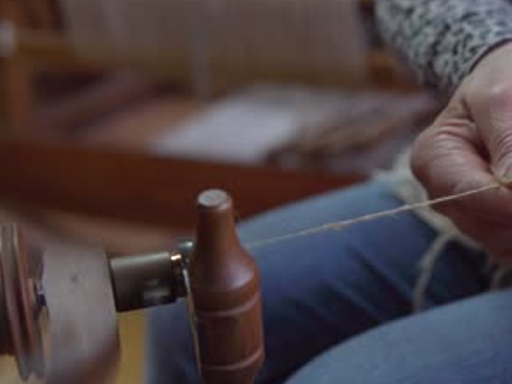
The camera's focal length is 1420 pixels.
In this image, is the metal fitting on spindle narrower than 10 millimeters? no
